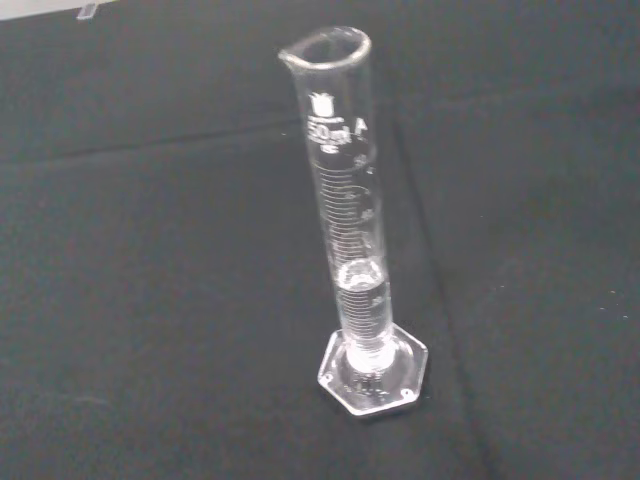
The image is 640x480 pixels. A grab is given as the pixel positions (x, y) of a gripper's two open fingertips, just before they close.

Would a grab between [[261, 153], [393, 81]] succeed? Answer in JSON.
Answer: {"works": true}

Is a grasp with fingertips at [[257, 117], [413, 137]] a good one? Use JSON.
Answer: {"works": true}

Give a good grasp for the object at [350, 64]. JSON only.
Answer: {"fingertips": [[268, 136], [406, 113]]}

